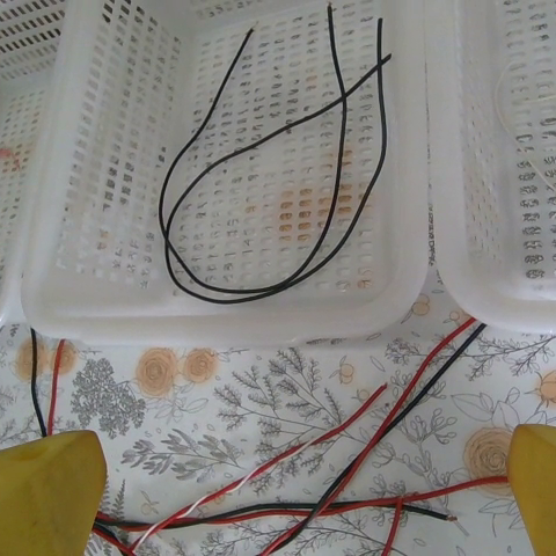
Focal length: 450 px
Does the white basket at pixel (141, 66) lie on the left-hand or right-hand side of the gripper? left
Does pointing the jaws straight at the white basket at pixel (141, 66) require an upward or a downward shift in the gripper camera image? up
How far forward, along the gripper's axis, is the white basket at pixel (141, 66) from the tips of the jaws? approx. 364mm
